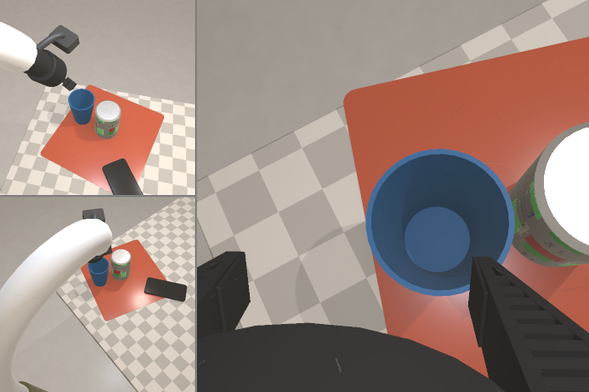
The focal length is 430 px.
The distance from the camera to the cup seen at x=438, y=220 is 0.327 m.
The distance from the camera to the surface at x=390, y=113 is 0.353 m.
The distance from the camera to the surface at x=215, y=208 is 0.350 m.
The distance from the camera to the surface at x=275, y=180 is 0.351 m.
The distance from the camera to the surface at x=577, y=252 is 0.219 m.
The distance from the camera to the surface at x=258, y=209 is 0.347 m.
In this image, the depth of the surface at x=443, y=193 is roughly 0.298 m.
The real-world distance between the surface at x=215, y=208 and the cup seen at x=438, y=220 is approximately 0.181 m.
